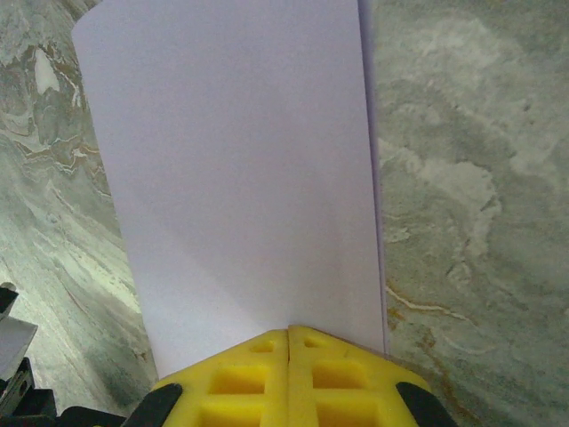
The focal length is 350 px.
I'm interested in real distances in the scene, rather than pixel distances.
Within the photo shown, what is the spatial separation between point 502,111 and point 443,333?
4.3 cm

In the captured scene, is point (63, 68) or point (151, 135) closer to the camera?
point (151, 135)

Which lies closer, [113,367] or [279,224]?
[279,224]

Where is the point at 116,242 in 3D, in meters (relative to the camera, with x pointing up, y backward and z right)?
(-0.012, -0.142, -0.070)

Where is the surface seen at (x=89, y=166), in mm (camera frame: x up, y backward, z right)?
(19, -141, -80)

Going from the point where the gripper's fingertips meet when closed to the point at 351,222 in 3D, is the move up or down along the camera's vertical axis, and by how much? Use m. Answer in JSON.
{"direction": "up", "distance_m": 0.033}

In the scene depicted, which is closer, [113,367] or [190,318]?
[190,318]

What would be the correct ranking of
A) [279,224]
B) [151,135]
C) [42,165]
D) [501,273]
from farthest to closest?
1. [42,165]
2. [151,135]
3. [279,224]
4. [501,273]

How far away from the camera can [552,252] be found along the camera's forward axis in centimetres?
5.6

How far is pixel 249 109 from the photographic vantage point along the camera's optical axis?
83 mm

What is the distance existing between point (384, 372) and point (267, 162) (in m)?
0.052

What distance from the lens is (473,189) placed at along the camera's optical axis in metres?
0.060

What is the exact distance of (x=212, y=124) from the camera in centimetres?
9.2

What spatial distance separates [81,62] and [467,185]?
133 mm

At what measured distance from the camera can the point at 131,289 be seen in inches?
5.65

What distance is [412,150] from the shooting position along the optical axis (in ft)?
0.213

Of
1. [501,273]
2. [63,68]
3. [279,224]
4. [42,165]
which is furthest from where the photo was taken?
[42,165]

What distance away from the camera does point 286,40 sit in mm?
73

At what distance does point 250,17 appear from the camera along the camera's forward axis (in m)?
0.077

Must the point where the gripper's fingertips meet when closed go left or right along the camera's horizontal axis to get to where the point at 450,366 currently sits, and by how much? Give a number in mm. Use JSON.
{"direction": "right", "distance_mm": 33}

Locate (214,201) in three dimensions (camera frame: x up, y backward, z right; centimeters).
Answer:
(0.4, -9.8, -2.0)

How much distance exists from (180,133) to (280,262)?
0.047 m

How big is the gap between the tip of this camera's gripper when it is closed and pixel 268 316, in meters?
0.010

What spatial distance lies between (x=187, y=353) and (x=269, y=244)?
66mm

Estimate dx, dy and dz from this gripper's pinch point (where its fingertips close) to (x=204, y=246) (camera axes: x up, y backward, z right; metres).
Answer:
(0.025, -0.013, -0.026)

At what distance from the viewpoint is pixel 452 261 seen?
65mm

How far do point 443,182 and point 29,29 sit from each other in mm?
173
